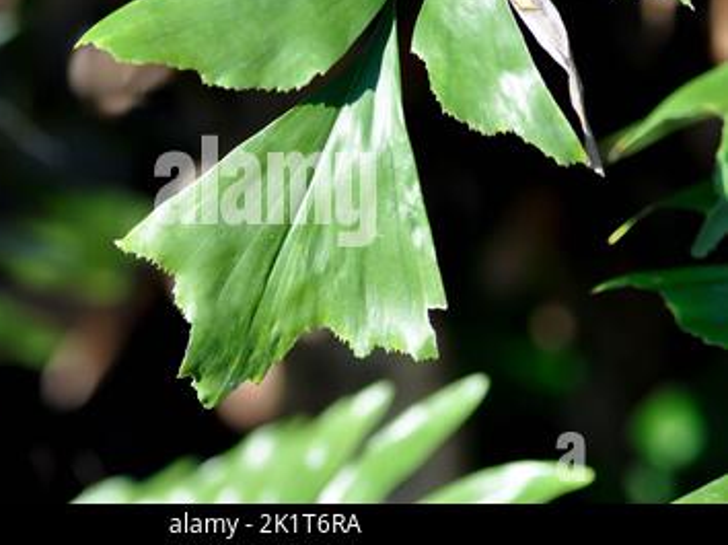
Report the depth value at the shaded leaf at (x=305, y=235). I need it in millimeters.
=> The shaded leaf at (x=305, y=235) sits about 1110 mm away.
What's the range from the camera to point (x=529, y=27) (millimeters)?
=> The depth is 1102 mm.
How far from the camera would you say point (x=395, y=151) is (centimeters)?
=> It's about 111.6 cm away.
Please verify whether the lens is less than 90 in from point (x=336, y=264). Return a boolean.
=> true
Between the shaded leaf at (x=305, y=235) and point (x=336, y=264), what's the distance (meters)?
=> Around 0.018 m.
